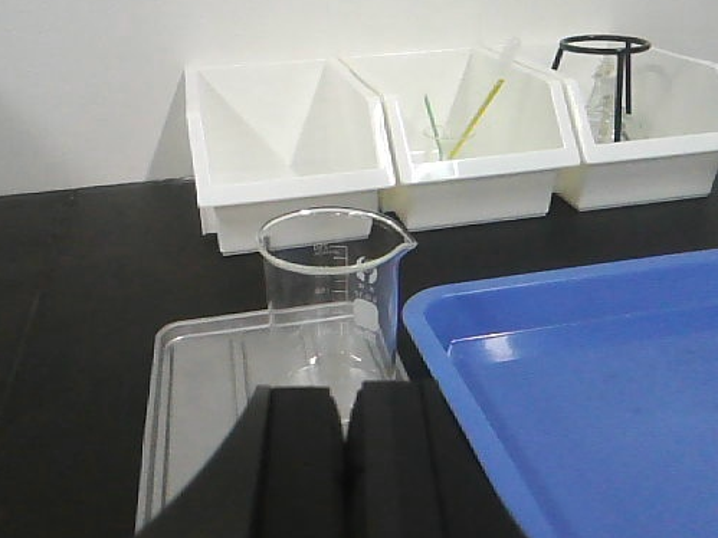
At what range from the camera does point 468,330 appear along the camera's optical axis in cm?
44.7

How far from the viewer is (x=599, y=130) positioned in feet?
2.214

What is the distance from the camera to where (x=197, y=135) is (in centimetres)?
53.6

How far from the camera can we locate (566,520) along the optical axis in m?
0.320

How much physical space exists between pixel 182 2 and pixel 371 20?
0.190 m

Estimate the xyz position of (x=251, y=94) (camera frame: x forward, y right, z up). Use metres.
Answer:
(0.715, -0.110, 0.178)

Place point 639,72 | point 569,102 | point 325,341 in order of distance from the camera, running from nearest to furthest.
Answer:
point 325,341, point 569,102, point 639,72

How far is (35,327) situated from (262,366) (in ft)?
0.572

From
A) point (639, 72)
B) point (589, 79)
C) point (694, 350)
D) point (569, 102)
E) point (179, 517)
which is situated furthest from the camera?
point (639, 72)

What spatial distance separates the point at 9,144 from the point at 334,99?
32.5cm

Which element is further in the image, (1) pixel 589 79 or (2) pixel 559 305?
(1) pixel 589 79

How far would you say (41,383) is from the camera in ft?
1.392

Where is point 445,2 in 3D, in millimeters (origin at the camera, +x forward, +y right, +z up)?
(733, 89, 277)

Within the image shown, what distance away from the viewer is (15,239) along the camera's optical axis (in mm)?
614

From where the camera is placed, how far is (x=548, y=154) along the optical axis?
1.908ft

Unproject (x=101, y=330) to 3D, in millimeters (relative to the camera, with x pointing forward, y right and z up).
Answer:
(477, -175, -42)

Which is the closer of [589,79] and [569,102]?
[569,102]

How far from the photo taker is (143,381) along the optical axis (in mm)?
423

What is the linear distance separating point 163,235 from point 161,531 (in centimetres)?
55.7

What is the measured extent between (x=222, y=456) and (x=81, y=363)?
0.383m

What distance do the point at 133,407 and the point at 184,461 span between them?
64 mm

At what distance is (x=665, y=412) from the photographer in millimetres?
385

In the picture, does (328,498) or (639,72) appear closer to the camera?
(328,498)
